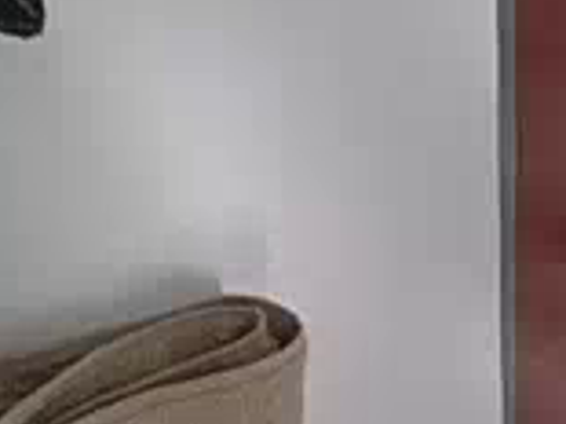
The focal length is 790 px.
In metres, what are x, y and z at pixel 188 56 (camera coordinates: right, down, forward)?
(-0.038, -0.063, 0.330)

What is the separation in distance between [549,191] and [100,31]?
260.3cm

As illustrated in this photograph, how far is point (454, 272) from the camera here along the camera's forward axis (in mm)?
548

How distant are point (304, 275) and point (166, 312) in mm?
94

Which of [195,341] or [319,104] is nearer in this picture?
[195,341]

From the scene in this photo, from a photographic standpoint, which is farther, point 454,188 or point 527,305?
point 527,305

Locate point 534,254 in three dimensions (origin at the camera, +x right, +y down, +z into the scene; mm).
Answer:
(896, 150, 2736)

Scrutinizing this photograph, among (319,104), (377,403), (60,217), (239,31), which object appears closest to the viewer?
(60,217)

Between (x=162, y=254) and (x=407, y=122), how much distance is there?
182 mm

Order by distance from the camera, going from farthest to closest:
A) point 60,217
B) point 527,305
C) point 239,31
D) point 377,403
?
point 527,305 → point 377,403 → point 239,31 → point 60,217

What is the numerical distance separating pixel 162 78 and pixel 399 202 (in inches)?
7.85

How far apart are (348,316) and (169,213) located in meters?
0.160

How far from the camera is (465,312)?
1.894 feet

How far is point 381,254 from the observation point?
18.66 inches

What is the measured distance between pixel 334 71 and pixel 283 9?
0.162 ft

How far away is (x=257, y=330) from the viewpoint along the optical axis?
1.199 ft

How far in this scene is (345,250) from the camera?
1.462ft

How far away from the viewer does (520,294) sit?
2.728 m

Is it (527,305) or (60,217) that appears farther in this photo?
(527,305)

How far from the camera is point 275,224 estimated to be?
1.297 ft

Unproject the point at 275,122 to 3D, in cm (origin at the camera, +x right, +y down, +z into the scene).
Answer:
(-0.3, -4.2, 37.8)

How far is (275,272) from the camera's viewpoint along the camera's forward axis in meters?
0.404

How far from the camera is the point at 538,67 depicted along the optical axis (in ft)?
7.980
